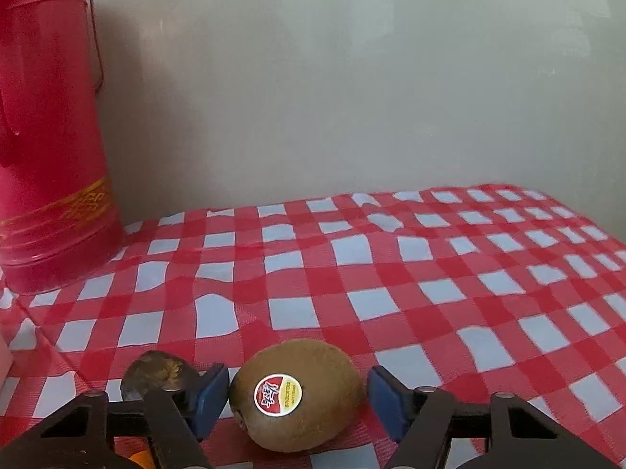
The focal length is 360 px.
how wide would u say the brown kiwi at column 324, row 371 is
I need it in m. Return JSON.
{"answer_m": 0.053}
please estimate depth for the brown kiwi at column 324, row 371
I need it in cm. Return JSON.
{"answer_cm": 14.1}
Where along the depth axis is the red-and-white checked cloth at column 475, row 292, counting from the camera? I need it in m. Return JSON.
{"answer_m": 0.244}
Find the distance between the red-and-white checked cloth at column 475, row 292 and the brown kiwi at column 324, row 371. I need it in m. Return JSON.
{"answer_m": 0.162}
